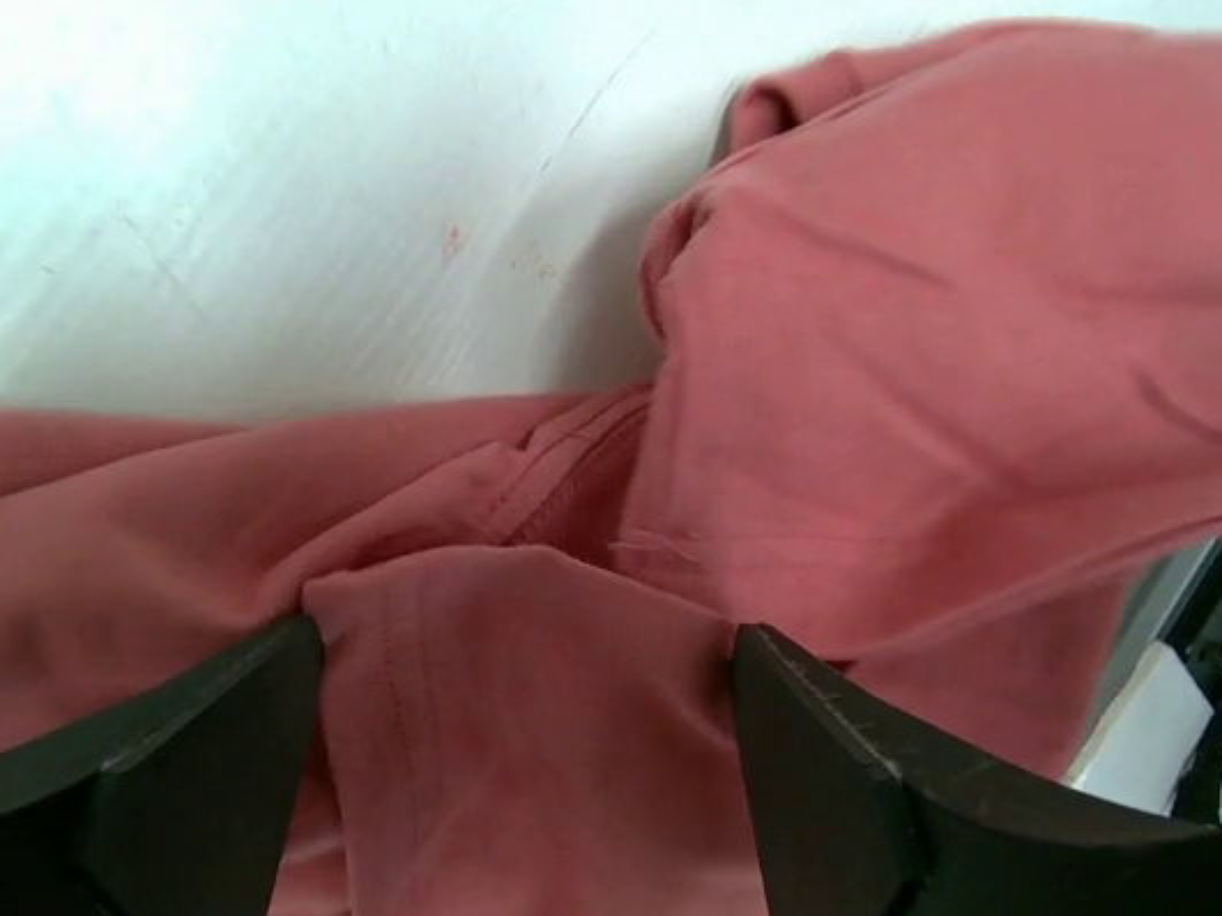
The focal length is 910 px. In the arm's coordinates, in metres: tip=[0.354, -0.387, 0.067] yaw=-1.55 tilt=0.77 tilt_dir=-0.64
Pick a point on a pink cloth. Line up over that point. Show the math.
Pink cloth: pixel (976, 311)
Spot straight below the gripper: (502, 628)
Error right in the image ≈ 0.099 m
Error up in the image ≈ 0.051 m
Image right, in the arm's axes = (cos(yaw), sin(yaw)) = (cos(-1.55), sin(-1.55)) = (0.021, -1.000)
Image up, in the arm's axes = (-sin(yaw), cos(yaw)) = (1.000, 0.021)
Move = error right × image right + error up × image up = 0.099 × (0.021, -1.000) + 0.051 × (1.000, 0.021) = (0.053, -0.098) m
New position = tip + move = (0.354, -0.387) + (0.053, -0.098) = (0.407, -0.485) m
Length of the move = √(0.053² + (-0.098)²) = 0.111 m
Lined up before moving (within 0.02 m)? 0.111 ≥ 0.02, so no
